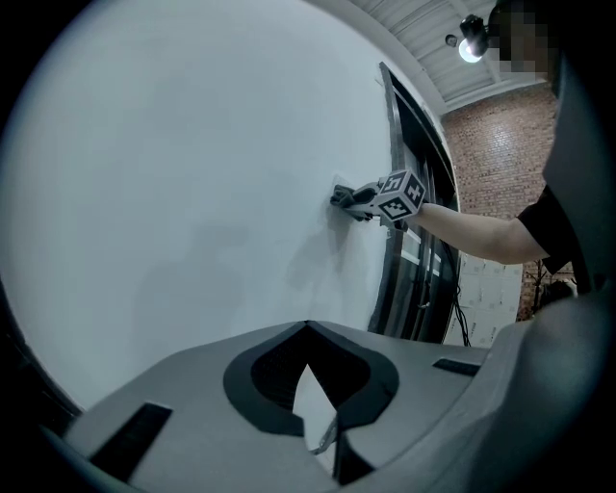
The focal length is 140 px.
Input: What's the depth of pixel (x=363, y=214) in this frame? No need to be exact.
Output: 35 centimetres
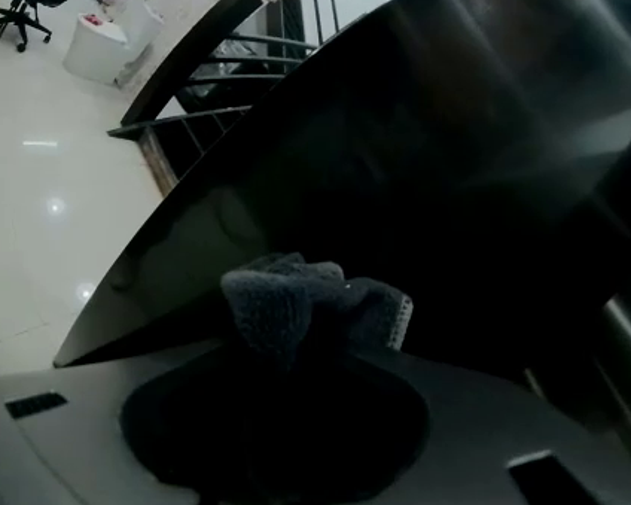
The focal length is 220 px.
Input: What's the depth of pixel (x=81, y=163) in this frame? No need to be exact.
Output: 75 centimetres
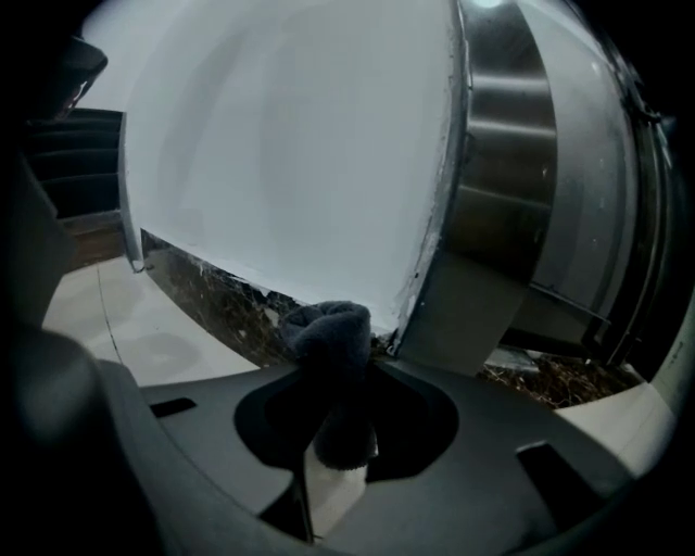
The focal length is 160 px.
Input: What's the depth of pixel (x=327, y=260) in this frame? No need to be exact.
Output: 14 centimetres
